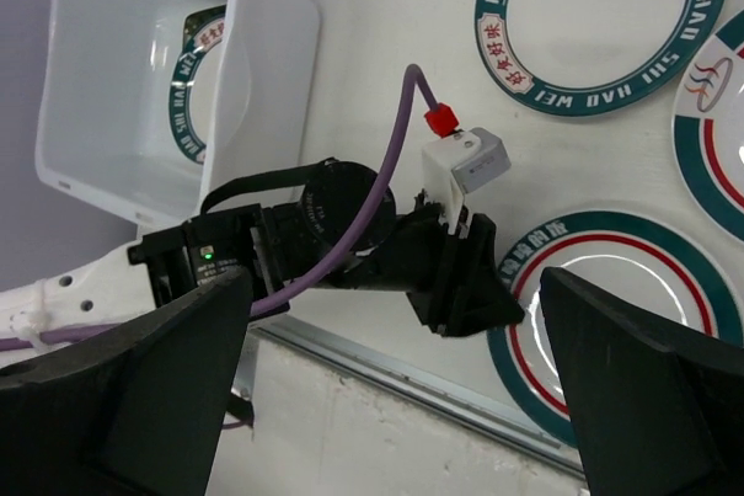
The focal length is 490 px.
Should you shift left or right to be lined up with the teal-and-red-rimmed plate at column 731, row 102?
1. right
2. left

1.

What's the approach distance from the fingertips to the teal-and-red-rimmed plate at column 731, row 102?
1. 11.9cm
2. 20.8cm

2.

